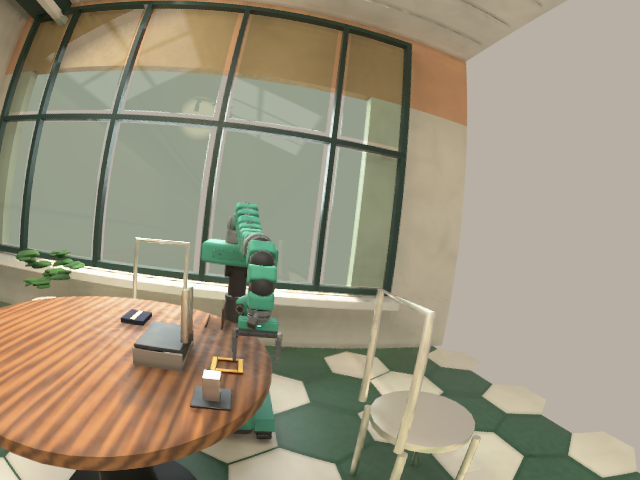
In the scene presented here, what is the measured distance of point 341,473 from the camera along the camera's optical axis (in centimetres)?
124.4

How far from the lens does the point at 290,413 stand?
1.752m

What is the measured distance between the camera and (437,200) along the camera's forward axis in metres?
3.183

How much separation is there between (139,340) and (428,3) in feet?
11.035

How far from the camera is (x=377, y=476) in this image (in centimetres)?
122.0

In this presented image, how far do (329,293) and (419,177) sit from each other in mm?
1495

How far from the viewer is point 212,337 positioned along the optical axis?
100.5cm

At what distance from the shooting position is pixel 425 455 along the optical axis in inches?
54.48

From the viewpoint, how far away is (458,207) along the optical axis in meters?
3.252

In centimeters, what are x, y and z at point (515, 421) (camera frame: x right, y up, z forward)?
(135.7, -126.0, 165.2)

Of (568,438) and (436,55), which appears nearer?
(568,438)

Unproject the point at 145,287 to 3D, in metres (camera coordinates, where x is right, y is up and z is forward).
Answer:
(-1.438, -0.391, 2.319)

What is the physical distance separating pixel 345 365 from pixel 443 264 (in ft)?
5.022

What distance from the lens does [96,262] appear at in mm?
2300

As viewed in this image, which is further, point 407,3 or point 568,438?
point 407,3

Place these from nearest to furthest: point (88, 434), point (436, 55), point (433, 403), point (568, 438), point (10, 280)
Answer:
1. point (88, 434)
2. point (433, 403)
3. point (568, 438)
4. point (10, 280)
5. point (436, 55)

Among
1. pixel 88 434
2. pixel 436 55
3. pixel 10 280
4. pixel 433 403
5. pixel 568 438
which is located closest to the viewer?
pixel 88 434

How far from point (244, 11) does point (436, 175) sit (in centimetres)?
260.4

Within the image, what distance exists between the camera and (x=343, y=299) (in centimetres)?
277.3

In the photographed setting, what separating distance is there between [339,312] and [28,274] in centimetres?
328.5

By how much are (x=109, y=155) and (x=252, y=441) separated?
2509 millimetres

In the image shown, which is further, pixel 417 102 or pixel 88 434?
pixel 417 102

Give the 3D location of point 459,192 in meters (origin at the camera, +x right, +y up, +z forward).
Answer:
(1.543, 0.525, 3.245)
